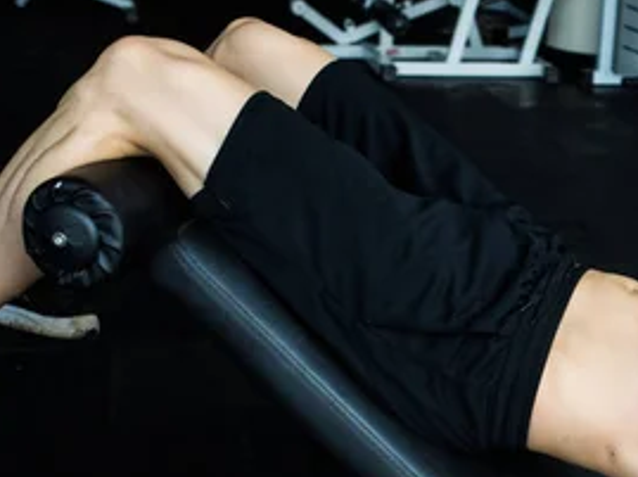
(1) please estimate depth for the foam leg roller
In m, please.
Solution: 2.07 m
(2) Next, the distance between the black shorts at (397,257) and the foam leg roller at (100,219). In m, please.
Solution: 0.32 m
